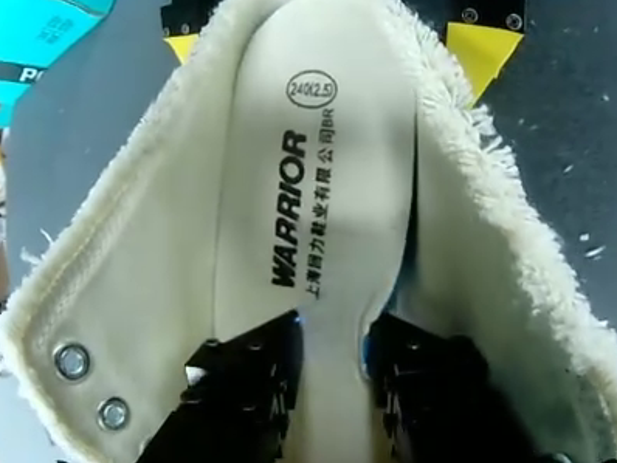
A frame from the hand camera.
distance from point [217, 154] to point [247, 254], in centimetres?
3.4 cm.

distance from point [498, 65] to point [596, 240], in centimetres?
7.3 cm.

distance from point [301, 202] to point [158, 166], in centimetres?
4.4 cm.

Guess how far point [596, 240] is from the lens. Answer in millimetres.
82 mm.

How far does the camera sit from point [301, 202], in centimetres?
10.0 cm.

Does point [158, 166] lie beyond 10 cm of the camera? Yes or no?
No.

